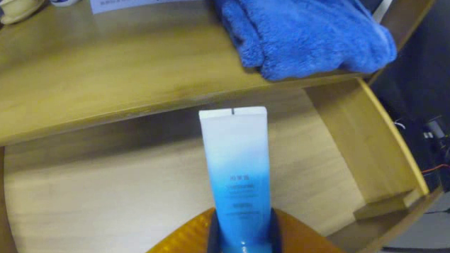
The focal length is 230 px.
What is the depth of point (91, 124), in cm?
15.2
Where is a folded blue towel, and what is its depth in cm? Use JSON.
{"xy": [298, 22], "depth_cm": 16.6}
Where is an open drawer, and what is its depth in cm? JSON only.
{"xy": [106, 195], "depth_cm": 21.8}
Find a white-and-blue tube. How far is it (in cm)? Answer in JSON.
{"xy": [237, 181], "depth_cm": 12.7}
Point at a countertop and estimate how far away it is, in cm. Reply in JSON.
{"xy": [71, 74], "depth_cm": 16.5}
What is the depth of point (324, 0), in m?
0.206
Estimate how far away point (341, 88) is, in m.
0.279
